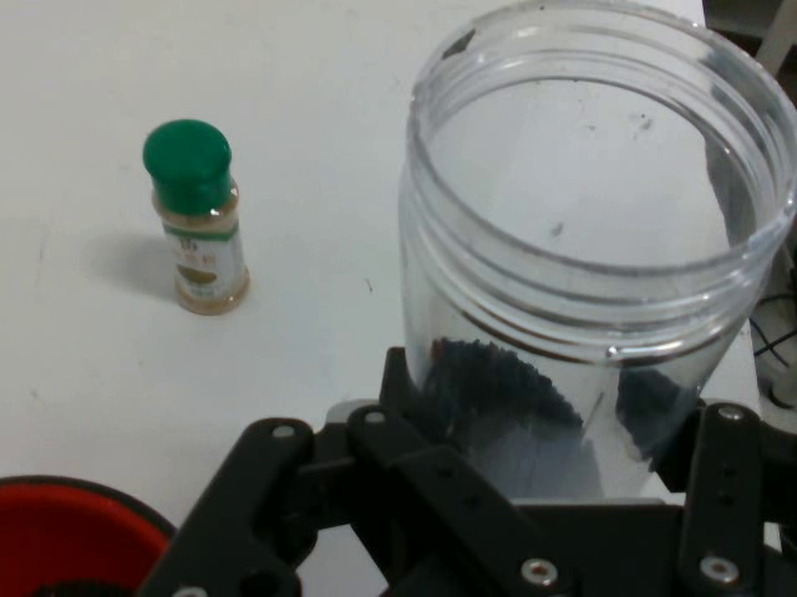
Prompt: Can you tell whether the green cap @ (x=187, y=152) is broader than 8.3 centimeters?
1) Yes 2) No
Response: 2)

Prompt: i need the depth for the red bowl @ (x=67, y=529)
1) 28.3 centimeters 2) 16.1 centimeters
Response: 1)

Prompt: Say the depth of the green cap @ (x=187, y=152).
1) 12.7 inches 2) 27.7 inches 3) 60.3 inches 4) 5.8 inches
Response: 1)

